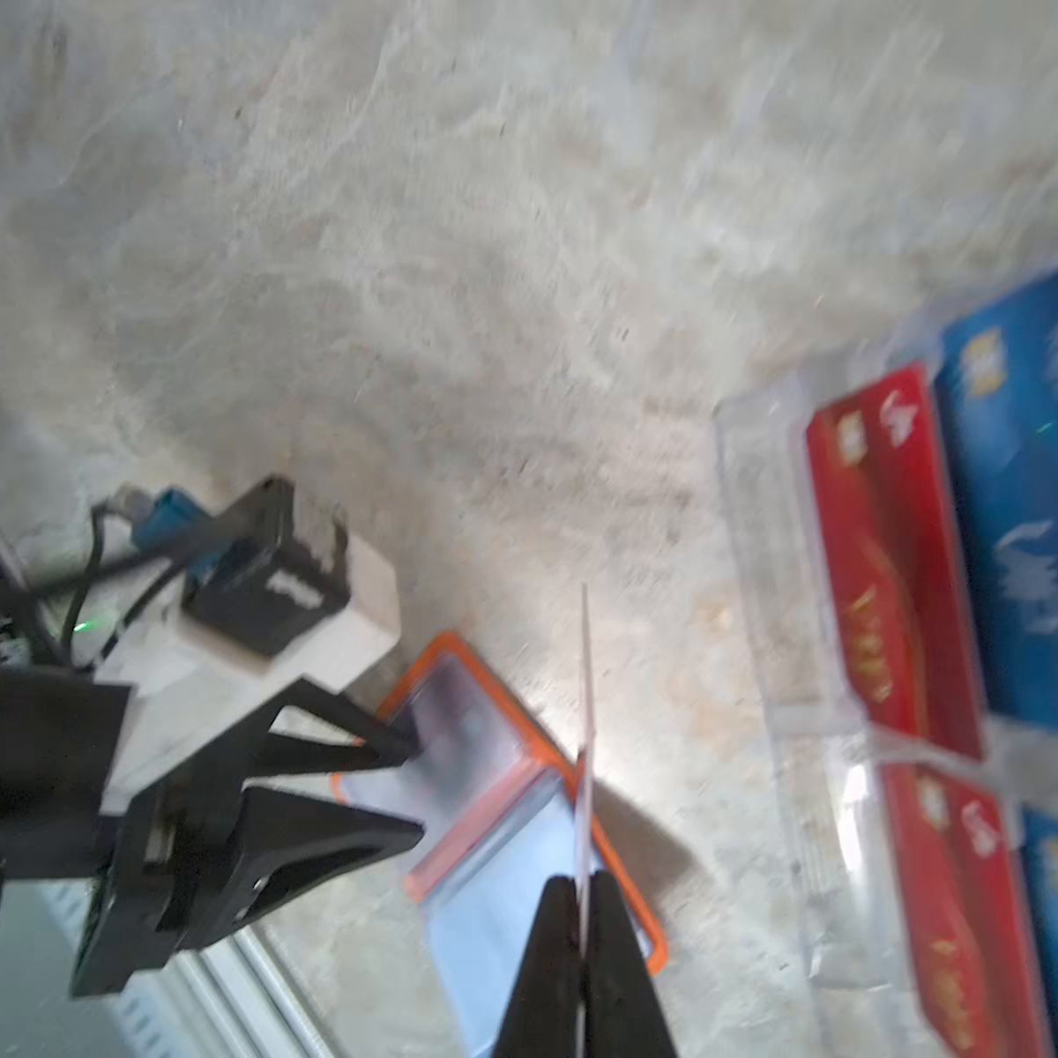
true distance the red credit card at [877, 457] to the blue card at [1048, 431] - 1.5in
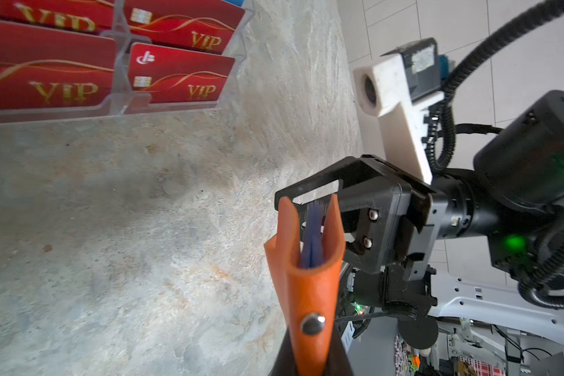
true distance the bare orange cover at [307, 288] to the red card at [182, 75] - 7.7in
